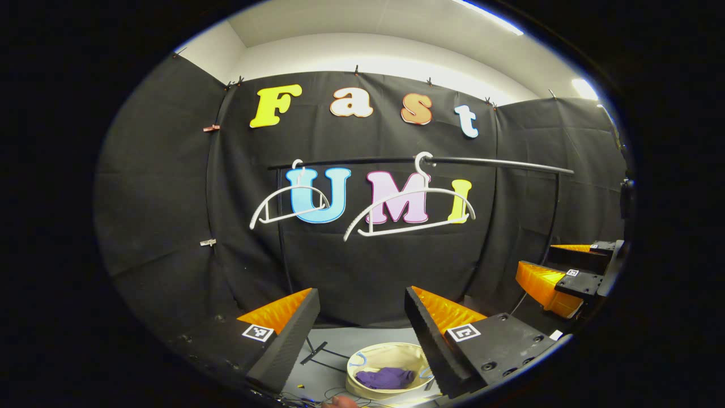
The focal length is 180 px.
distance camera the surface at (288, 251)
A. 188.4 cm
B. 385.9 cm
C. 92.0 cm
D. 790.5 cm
C.
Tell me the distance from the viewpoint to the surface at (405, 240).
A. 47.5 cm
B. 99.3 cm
B.
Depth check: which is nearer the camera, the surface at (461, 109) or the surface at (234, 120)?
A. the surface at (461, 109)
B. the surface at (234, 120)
B.
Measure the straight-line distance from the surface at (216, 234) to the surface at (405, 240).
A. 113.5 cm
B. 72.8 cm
A.
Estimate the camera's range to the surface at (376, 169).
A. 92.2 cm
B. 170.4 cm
A.
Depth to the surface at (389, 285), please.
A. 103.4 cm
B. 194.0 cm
A.
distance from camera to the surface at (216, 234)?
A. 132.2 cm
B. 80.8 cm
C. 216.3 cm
B.
